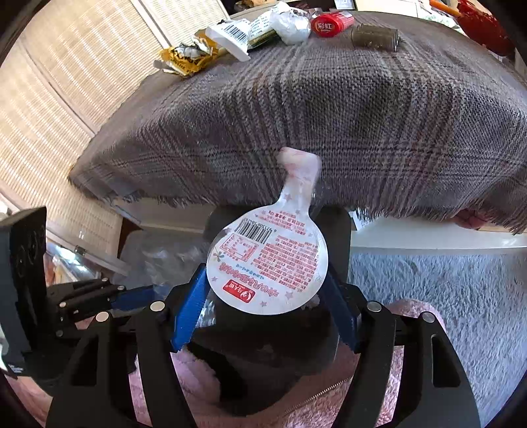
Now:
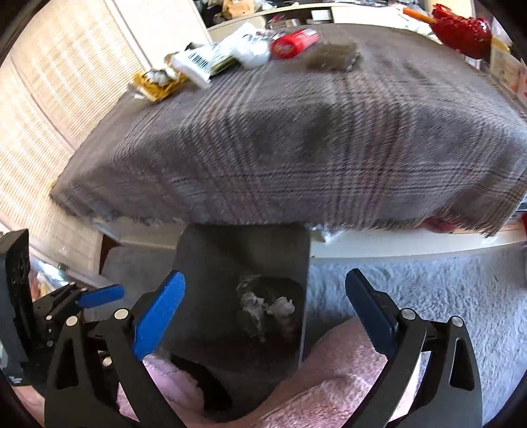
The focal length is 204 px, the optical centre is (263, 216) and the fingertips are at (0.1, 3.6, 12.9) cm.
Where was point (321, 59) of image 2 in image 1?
[367, 37]
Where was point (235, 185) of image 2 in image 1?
[277, 161]
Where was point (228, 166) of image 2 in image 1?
[274, 137]
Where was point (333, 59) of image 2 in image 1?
[379, 39]
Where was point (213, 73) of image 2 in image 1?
[251, 48]
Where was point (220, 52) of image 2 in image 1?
[259, 27]
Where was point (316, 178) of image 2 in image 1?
[366, 156]
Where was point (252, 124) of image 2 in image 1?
[306, 91]
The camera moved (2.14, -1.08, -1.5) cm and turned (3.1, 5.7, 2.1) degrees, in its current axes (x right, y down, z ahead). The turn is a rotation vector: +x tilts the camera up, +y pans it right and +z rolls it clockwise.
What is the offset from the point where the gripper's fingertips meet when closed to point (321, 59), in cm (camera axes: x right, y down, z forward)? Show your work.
In image 1: (367, 37)
Lens distortion: too large to triangulate
Depth by eye ≈ 13.4 cm
Right of the camera ≈ 5.2 cm
Down from the camera ≈ -13.9 cm
Offset = (right, down, depth) - fingertips = (5.2, -13.9, 13.4) - (0.1, 3.6, 12.9) = (5.1, -17.5, 0.5) cm
Between the fingers? no
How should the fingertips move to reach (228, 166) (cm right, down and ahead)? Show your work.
In image 1: (274, 137)
Lens distortion: small
Without the rotation = (274, 137) rotated by (-3.1, -5.7, -2.1) degrees = (251, 149)
Parallax in x = 251 - 228 = 23 px
Pixels from centre = 251 - 263 = -12 px
Depth = (focal length · move right - pixels from centre · move ahead) / parallax = (204 · 2.14 - (-12) · (-1.5)) / 23 = (436.56 - 18) / 23 = 418.56 / 23 = 18.2 cm
Right of the camera ≈ -3.2 cm
Down from the camera ≈ -4.7 cm
Offset = (right, down, depth) - fingertips = (-3.2, -4.7, 18.2) - (0.1, 3.6, 12.9) = (-3.3, -8.3, 5.3) cm
Between the fingers? no
